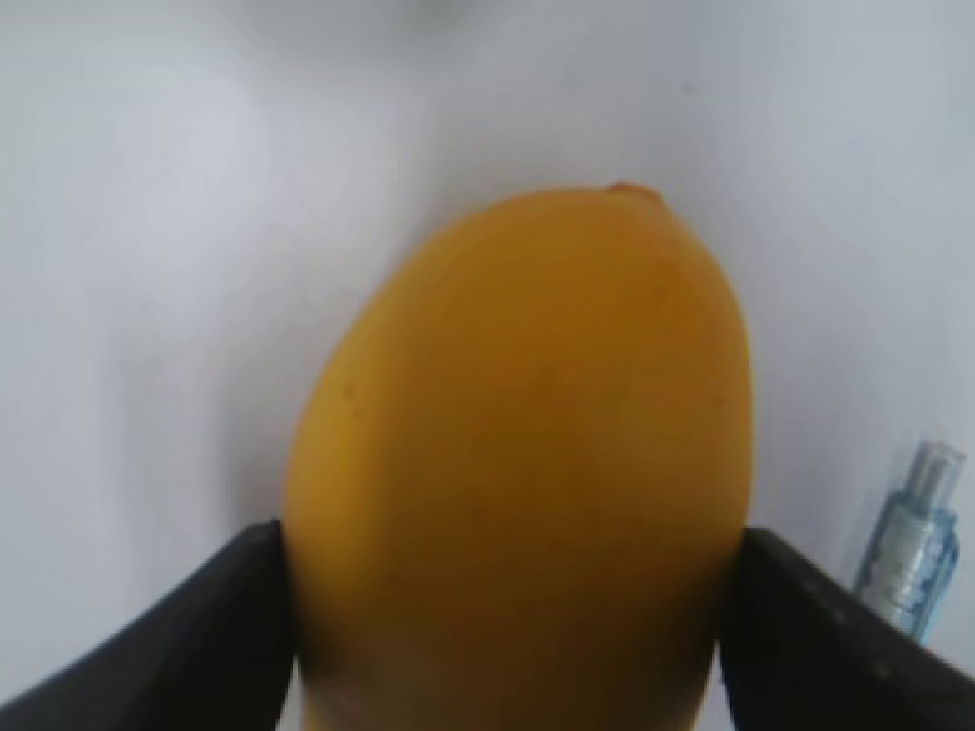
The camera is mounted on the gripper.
Am I to the right of the bottle, meaning I should slide left? Return a boolean.

false

What lateral and vertical jog brings the TCP onto the line toward the smooth yellow-orange mango? No need to be exact. Write numbers in words.

zero inches to the right, one inch up

Along the gripper's pointing direction, would the bottle lie beyond a 2 inches advance? Return a boolean.

false

